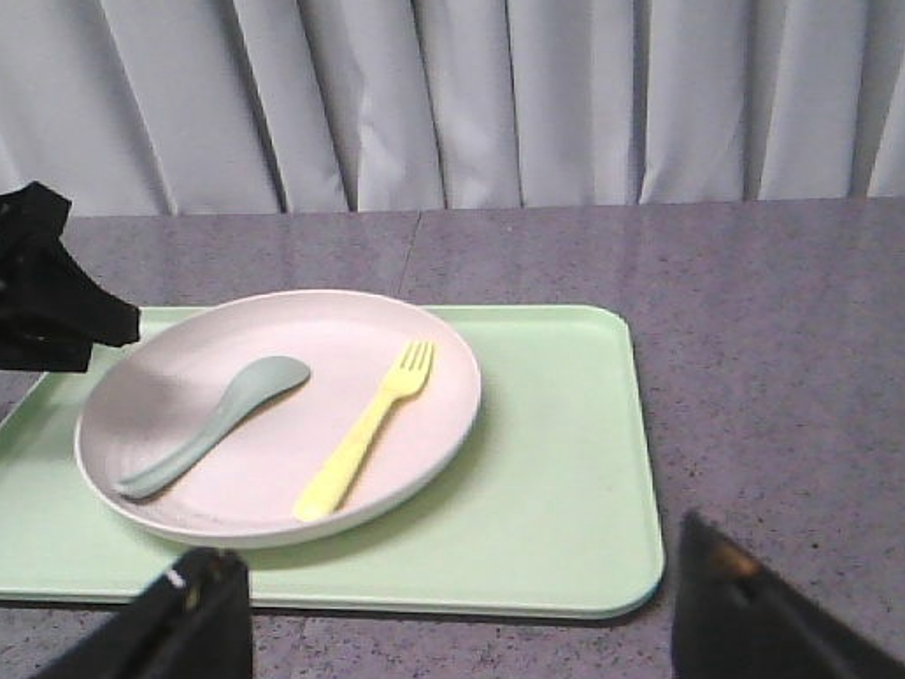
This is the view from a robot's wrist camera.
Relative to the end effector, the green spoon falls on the left.
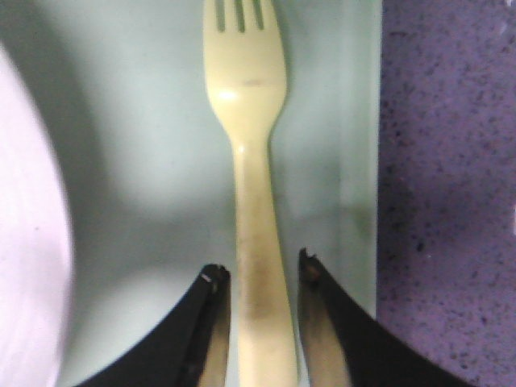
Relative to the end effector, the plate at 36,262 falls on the left.
